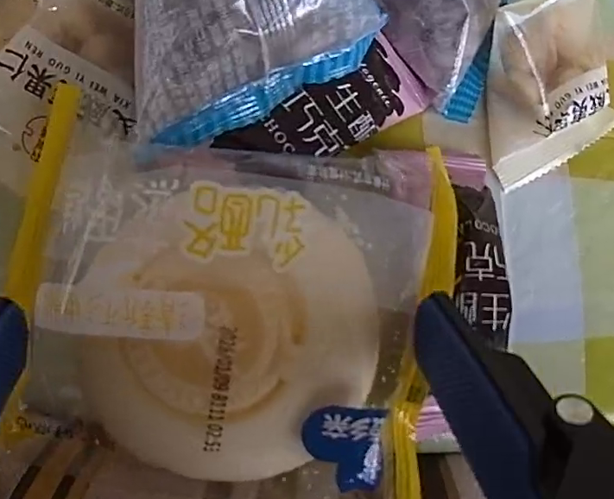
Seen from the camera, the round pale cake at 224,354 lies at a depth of 10.2 centimeters.
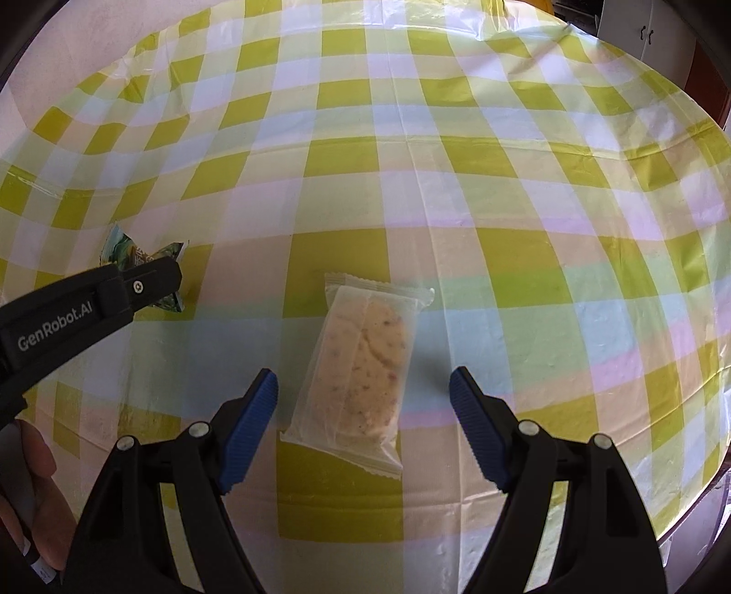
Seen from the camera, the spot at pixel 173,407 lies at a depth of 12.0 centimeters.
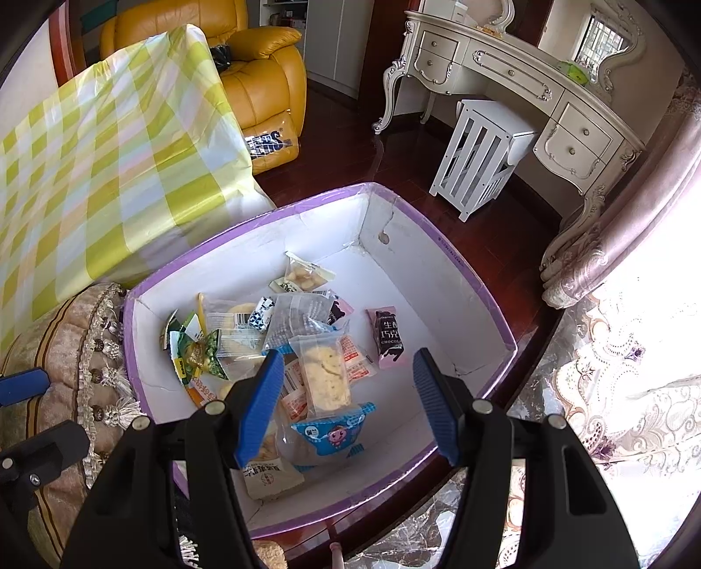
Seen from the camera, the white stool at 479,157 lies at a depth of 85.2 centimeters.
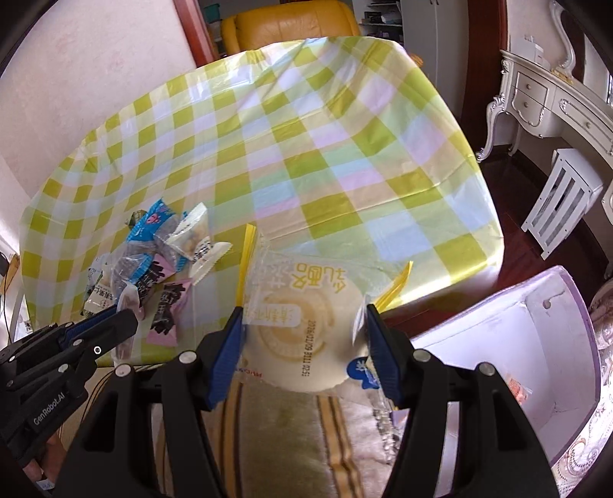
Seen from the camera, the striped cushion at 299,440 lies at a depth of 10.9 centimeters.
